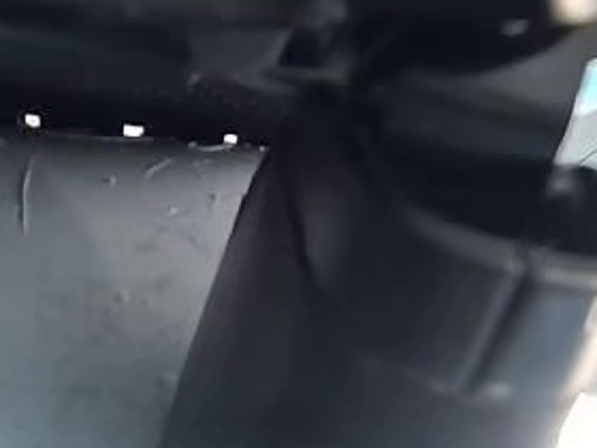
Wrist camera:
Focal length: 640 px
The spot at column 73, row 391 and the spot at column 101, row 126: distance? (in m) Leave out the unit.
0.035
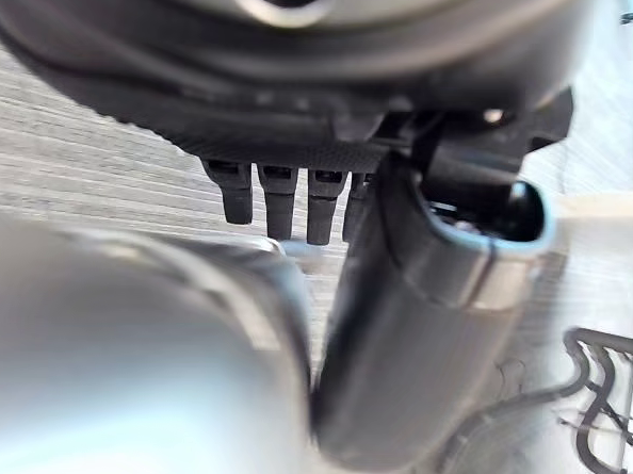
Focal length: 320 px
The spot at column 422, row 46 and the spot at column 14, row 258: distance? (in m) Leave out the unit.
0.108
